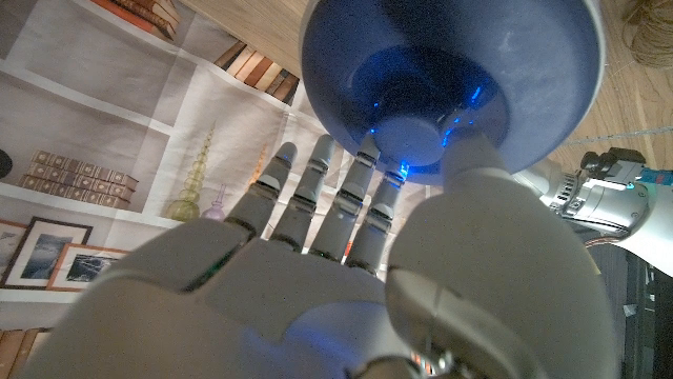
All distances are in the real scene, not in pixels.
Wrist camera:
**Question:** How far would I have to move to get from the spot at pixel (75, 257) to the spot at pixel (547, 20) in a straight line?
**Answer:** 62.9 cm.

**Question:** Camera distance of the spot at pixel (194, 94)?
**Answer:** 49.1 cm.

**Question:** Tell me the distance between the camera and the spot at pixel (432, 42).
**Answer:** 9.8 cm.

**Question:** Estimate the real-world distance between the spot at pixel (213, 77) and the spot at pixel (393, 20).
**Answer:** 53.4 cm.

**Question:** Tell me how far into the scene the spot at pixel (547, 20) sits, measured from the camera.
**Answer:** 8.3 cm.

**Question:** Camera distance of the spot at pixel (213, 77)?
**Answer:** 50.9 cm.

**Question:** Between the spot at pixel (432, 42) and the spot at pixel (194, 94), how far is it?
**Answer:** 54.0 cm.

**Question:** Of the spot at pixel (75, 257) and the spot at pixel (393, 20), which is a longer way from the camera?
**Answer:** The spot at pixel (75, 257).

